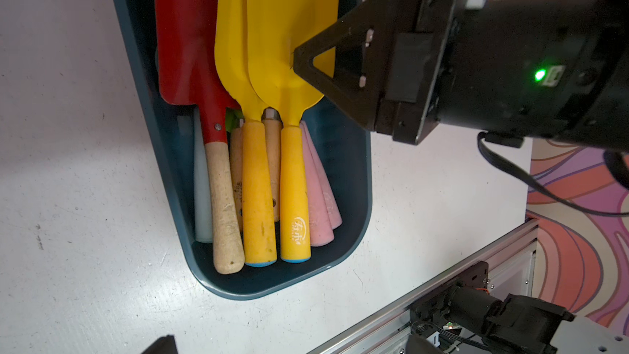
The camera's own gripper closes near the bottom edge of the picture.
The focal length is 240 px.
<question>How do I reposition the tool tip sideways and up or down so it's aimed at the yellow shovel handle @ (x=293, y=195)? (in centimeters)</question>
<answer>0.4 cm right and 1.3 cm up</answer>
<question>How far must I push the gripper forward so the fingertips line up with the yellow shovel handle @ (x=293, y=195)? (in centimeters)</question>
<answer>around 11.4 cm</answer>
